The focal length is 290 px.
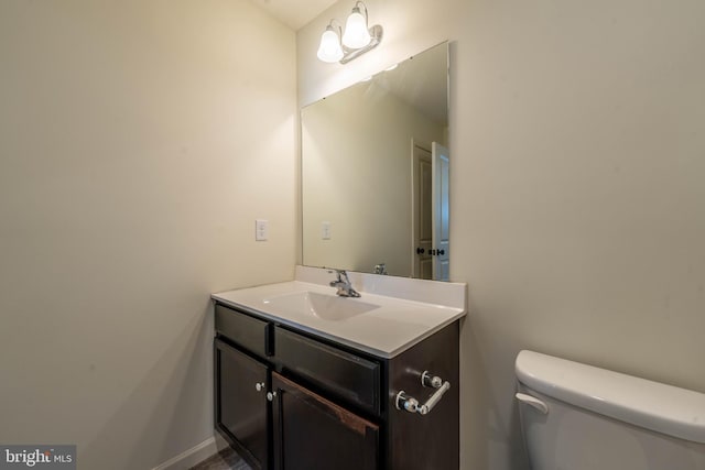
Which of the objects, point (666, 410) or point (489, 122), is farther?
point (489, 122)

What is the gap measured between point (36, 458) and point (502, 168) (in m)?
1.95

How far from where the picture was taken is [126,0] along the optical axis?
1175 mm

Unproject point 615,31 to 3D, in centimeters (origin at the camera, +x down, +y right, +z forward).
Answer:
(-60, 77, 85)

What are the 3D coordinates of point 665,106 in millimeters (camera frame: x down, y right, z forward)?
(-350, 850, 781)

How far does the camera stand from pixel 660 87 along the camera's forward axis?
79cm

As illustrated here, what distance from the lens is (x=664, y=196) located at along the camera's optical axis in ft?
2.58

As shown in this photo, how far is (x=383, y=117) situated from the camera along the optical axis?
145 cm

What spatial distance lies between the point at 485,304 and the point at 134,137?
61.9 inches

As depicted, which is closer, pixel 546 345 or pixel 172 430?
pixel 546 345

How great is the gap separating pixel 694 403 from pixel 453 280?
26.6 inches

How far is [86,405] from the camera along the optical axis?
1097 millimetres

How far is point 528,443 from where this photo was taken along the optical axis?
88 cm

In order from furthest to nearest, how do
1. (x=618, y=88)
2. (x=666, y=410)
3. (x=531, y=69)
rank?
(x=531, y=69) → (x=618, y=88) → (x=666, y=410)

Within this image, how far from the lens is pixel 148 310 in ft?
4.06

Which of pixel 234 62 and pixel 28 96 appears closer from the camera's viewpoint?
pixel 28 96

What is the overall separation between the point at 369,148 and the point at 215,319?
3.88 ft

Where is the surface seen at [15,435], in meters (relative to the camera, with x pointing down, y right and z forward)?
(0.68, -1.13, 0.97)

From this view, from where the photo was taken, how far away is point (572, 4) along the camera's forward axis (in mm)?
917

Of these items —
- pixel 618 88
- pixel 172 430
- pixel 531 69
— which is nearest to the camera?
pixel 618 88

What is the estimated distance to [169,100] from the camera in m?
1.29

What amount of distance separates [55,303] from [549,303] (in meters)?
1.73

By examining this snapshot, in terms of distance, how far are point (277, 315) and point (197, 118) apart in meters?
1.02
